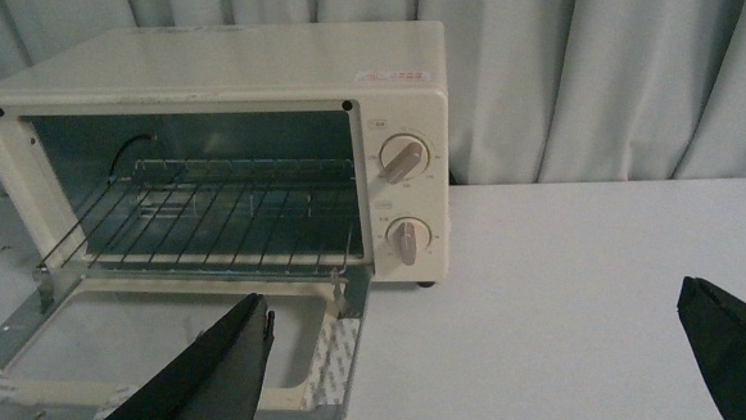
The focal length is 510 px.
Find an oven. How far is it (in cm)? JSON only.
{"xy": [189, 170], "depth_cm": 56.6}
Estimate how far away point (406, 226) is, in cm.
40.8
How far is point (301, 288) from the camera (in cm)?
47.3
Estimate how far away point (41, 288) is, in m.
0.476
